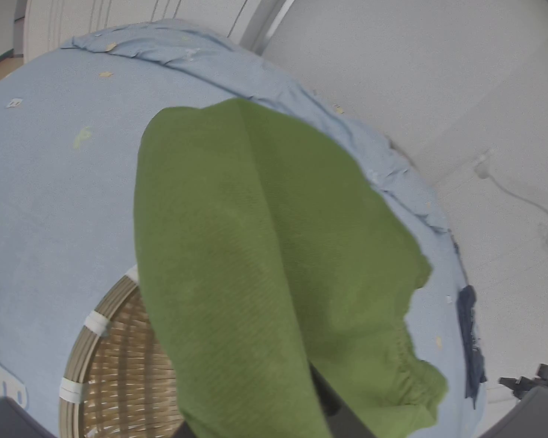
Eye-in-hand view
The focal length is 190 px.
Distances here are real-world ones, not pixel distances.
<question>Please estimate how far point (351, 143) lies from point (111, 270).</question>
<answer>My estimate is 61.9 centimeters.</answer>
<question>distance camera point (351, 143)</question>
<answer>54.4 centimeters.</answer>
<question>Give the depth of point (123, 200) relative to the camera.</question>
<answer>Roughly 17.5 centimeters from the viewpoint.</answer>
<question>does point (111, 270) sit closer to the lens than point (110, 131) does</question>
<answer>yes</answer>
